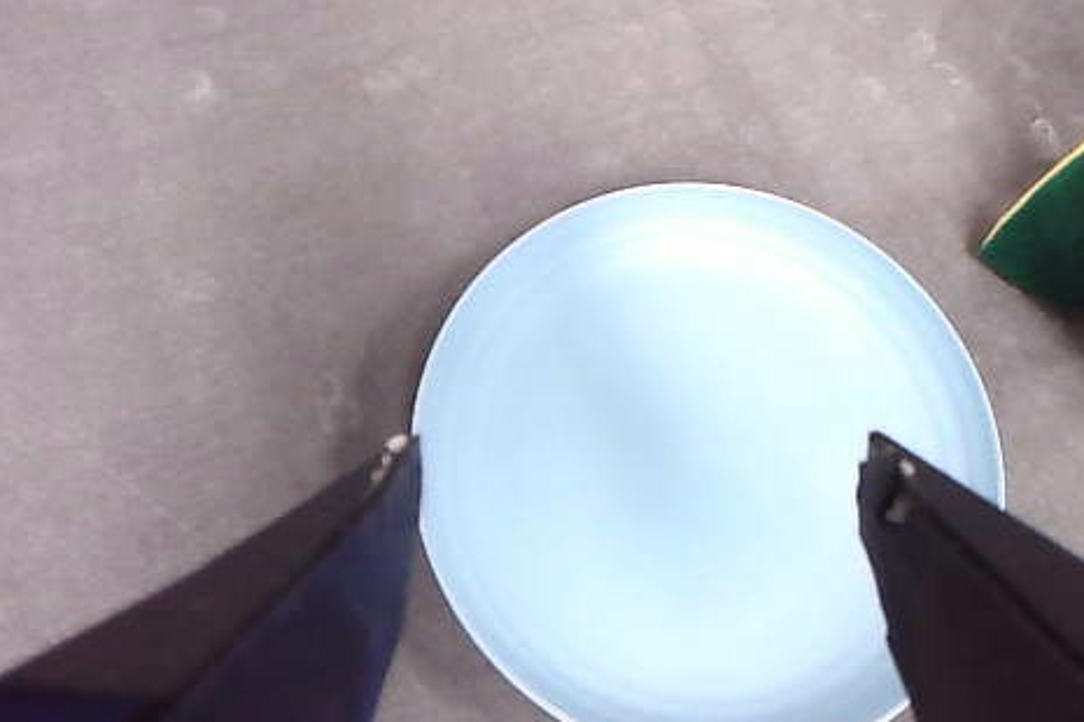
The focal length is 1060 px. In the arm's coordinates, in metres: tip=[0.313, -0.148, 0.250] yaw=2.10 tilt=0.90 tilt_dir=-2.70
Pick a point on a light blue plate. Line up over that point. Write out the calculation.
Light blue plate: at (658, 385)
Where the gripper would land: (574, 720)
Offset right in the picture ≈ 0.029 m
Offset up in the picture ≈ 0.114 m
Picture right, in the arm's axes = (cos(yaw), sin(yaw)) = (cos(2.10), sin(2.10)) = (-0.505, 0.863)
Picture up, in the arm's axes = (-sin(yaw), cos(yaw)) = (-0.863, -0.505)
Move = offset right × picture right + offset up × picture up = 0.029 × (-0.505, 0.863) + 0.114 × (-0.863, -0.505) = (-0.113, -0.033) m
New position = tip + move = (0.313, -0.148) + (-0.113, -0.033) = (0.200, -0.181) m
Distance to move = √((-0.113)² + (-0.033)²) = 0.118 m
Lined up before the move (within 0.02 m)? 0.118 ≥ 0.02, so no
